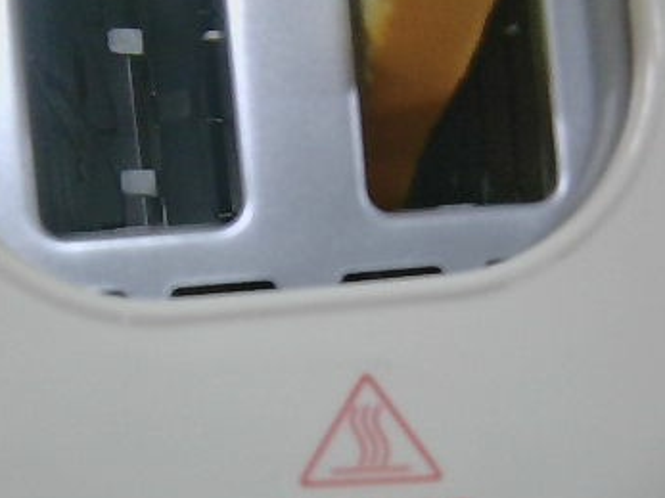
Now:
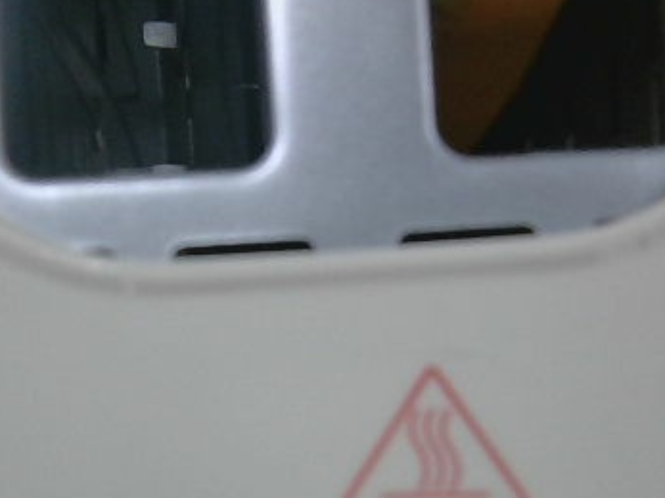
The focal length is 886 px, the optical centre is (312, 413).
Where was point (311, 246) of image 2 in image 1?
[274, 285]
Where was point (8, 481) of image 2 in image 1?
[52, 468]
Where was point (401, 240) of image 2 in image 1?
[342, 279]
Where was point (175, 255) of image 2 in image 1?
[172, 294]
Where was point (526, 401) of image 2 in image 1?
[436, 397]
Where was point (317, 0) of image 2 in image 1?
[274, 98]
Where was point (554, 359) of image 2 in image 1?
[457, 366]
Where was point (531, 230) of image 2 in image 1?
[440, 270]
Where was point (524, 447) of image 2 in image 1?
[436, 432]
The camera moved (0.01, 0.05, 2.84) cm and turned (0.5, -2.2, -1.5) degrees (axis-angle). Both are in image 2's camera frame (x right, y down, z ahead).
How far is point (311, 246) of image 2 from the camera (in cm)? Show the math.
Match in image 1: (274, 285)
Lens distortion: small
Without the rotation = (274, 285) rotated by (-0.5, 2.2, 1.5) degrees = (311, 292)
Shift in y = 292 - 246 = 46 px
Pixels from centre = 292 - 413 = -121 px
Depth = (focal length * move down - pixels from centre * move ahead) / shift = (886 * 0.05 - (-121) * 2.84) / 46 = (44.3 - (-343.64)) / 46 = 387.94 / 46 = 8.4 cm
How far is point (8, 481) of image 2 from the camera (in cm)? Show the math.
Match in image 1: (52, 468)
Lens distortion: small
Without the rotation = (52, 468) rotated by (-0.5, 2.2, 1.5) degrees = (87, 469)
Shift in x = 87 - 8 = 79 px
Pixels from centre = 87 - 312 = -225 px
Depth = (focal length * move right - pixels from centre * move ahead) / shift = (886 * 0.01 - (-225) * 2.84) / 79 = (8.86 - (-639)) / 79 = 647.86 / 79 = 8.2 cm
